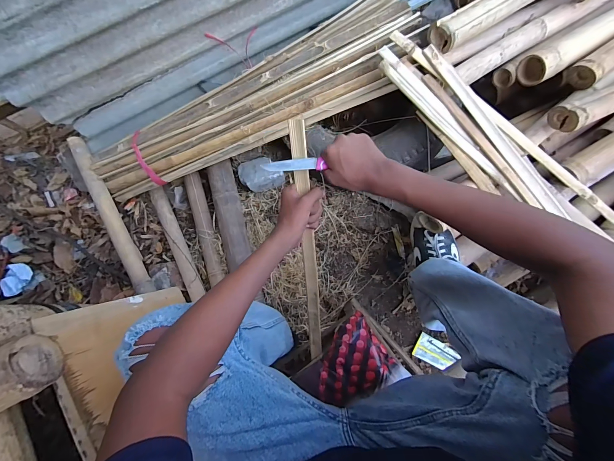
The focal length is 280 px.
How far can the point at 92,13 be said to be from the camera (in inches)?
25.52

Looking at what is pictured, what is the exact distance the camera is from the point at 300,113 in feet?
2.556

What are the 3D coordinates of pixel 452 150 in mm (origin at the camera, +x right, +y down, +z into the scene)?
(334, -183, 648)

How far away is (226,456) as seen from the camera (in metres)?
0.377

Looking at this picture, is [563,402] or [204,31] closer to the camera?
[563,402]

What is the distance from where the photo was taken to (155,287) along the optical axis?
82.0 centimetres

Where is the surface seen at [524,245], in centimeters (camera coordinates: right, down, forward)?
(24.4, 1.7, 31.8)

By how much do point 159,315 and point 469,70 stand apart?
0.824 meters

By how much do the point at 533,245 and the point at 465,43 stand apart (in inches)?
23.62

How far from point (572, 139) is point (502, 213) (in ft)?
2.295

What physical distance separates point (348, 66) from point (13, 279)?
3.927ft

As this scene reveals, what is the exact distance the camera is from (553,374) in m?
0.261

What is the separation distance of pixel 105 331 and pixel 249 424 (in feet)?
1.175

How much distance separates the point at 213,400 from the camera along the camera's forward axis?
366 millimetres

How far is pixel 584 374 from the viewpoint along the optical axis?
22.7 cm

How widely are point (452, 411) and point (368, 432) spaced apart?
0.162 metres

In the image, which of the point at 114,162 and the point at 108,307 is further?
the point at 114,162

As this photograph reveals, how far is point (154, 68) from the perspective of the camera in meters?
0.805

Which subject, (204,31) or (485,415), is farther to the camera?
(204,31)

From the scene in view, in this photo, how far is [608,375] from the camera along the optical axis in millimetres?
211

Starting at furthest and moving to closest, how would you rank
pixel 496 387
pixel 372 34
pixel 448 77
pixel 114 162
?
pixel 114 162 > pixel 372 34 > pixel 448 77 > pixel 496 387

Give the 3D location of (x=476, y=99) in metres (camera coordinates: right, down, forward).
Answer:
(0.380, -0.294, 0.635)

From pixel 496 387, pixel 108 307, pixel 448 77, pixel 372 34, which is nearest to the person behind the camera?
pixel 496 387
